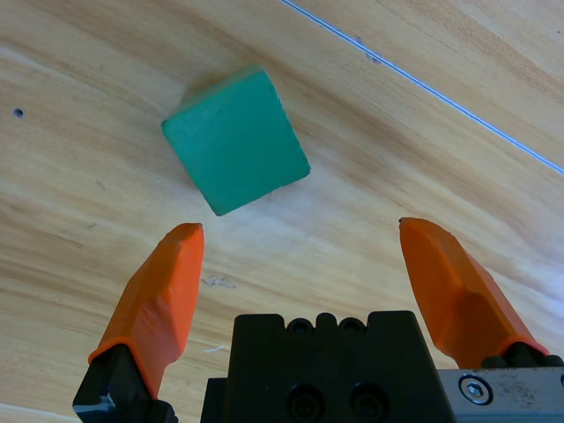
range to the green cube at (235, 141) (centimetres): 12.0
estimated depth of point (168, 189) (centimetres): 16.9
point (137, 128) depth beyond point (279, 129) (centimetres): 3.5
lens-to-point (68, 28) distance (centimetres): 13.5
